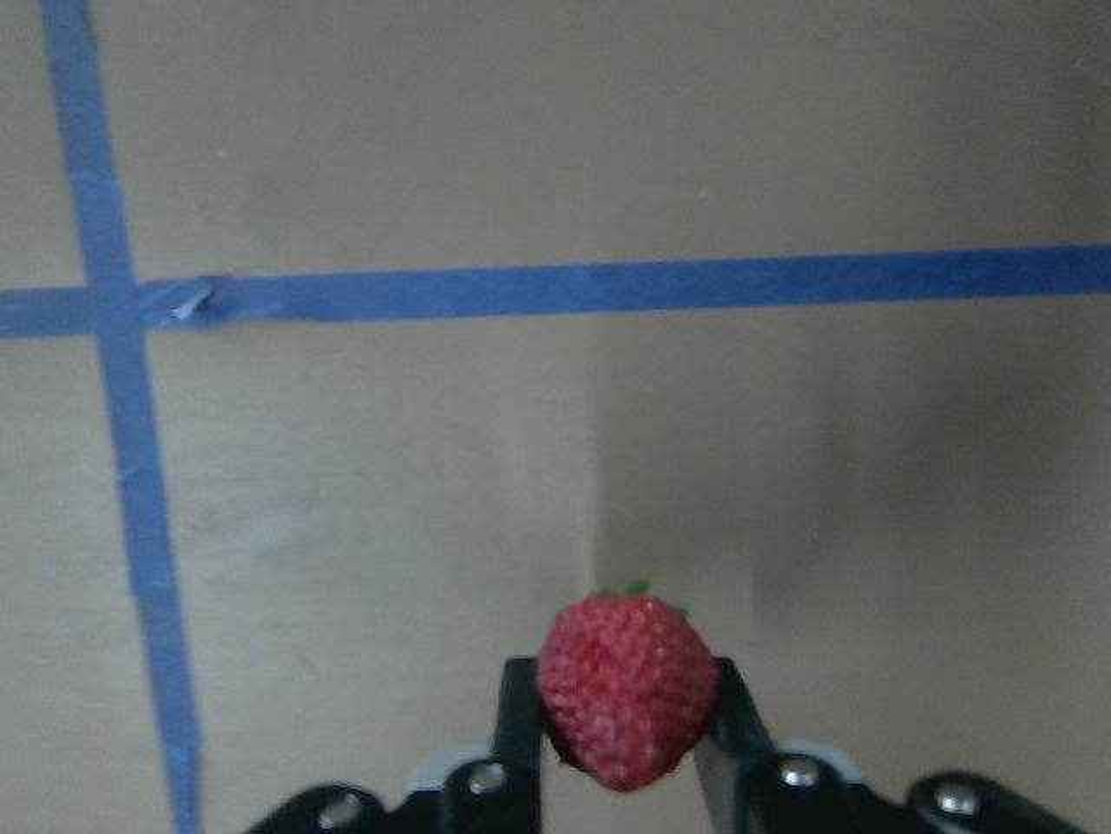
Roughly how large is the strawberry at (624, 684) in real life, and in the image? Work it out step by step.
Real span ~ 3.0 cm
Opposite edges: (580, 603), (671, 771)
Span in the image = sqrt((671 - 580)**2 + (771 - 603)**2) = 191 px
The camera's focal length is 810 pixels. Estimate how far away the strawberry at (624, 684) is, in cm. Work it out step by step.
Depth = focal length * real span / span in the image = 810 * 3.0 / 191 = 12.7 cm
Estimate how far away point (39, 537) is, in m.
0.178
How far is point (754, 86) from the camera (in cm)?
15.9
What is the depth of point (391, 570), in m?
0.180
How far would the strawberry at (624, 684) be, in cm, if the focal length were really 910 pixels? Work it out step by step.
Depth = focal length * real span / span in the image = 910 * 3.0 / 191 = 14.3 cm
